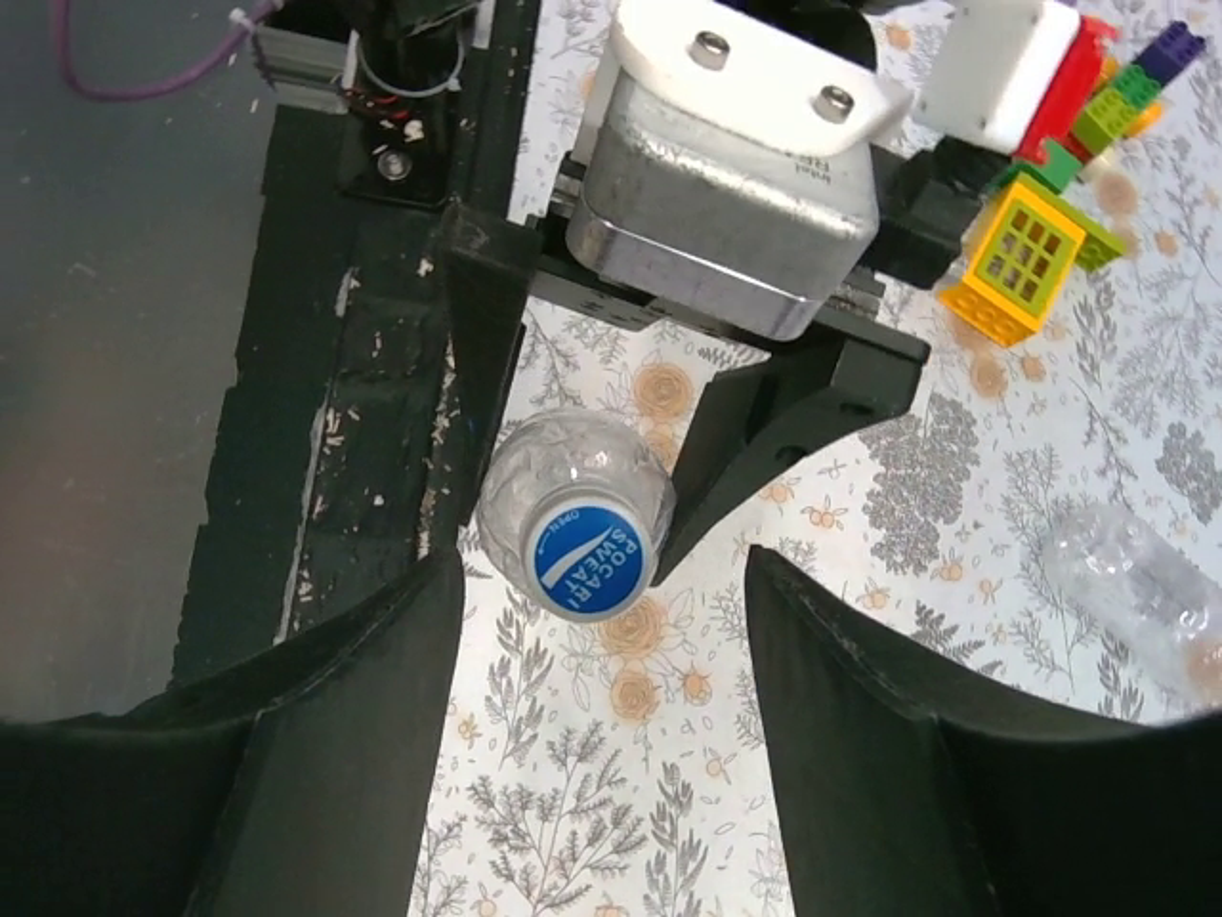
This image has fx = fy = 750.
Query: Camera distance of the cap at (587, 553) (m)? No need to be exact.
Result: 0.17 metres, roughly.
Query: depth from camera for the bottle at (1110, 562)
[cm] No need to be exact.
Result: Maybe 52 centimetres.
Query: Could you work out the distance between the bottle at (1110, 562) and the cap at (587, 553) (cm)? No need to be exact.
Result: Around 50 centimetres, point to point.
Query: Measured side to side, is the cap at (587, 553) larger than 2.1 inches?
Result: No
